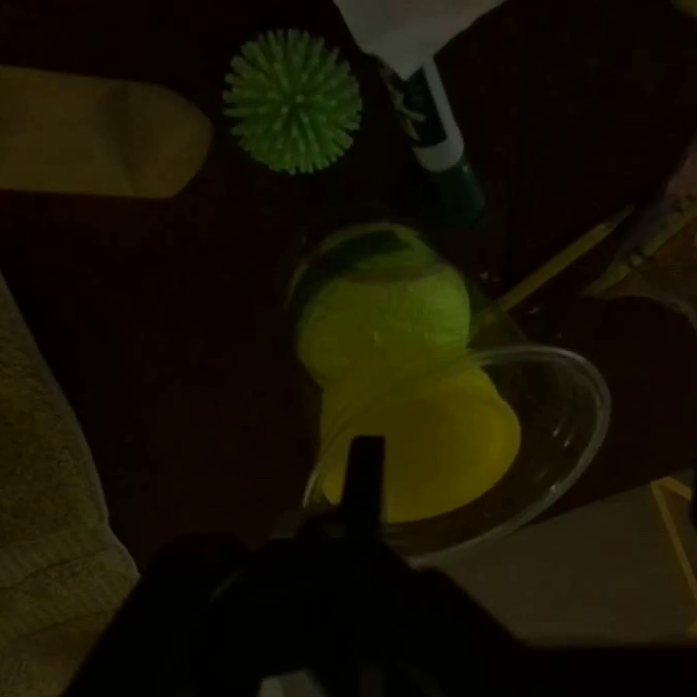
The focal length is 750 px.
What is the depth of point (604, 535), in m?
1.580
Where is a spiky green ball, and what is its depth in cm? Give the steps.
Pixel: (292, 95)
Opposite edges: (225, 101), (360, 101)
Size in pixels = 360 − 225 = 135 px
Actual size ≈ 3.8 cm
Distance from the camera = focal length × actual size ÷ size in pixels = 750 × 3.8 ÷ 135 = 21.1 cm
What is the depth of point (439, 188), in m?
0.259
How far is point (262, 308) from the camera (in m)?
0.284
